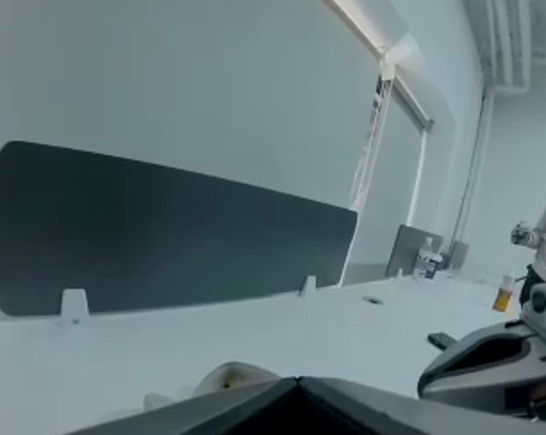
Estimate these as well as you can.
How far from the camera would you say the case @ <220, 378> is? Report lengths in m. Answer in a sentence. Measured from the camera, the case @ <220, 378> is 0.27 metres away.
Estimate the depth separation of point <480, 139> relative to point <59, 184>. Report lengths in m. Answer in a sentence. The depth offset of point <480, 139> relative to point <59, 184> is 2.02 metres.
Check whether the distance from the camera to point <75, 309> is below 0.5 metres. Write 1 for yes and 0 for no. 1
